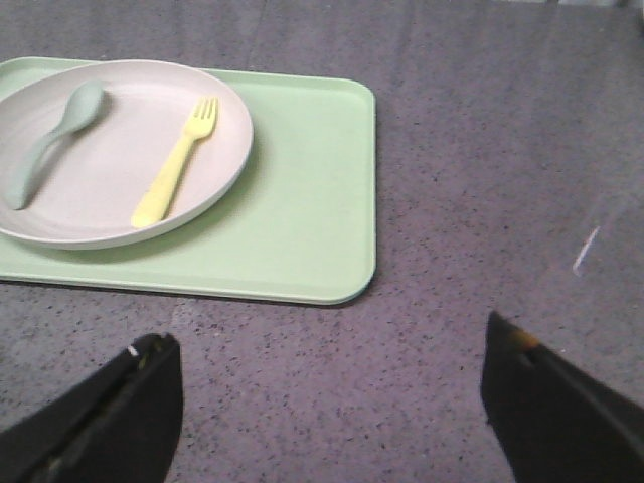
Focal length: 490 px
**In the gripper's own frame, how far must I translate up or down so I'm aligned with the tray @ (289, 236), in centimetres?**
Down: 6.2 centimeters.

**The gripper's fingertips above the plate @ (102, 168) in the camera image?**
No.

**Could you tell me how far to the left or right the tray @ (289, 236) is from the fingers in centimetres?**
Left: 2.7 centimeters.

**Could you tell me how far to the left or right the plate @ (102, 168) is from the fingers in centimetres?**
Left: 18.3 centimeters.

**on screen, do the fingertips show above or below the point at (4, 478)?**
Above.

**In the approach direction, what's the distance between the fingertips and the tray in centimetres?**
Roughly 24.2 centimeters.

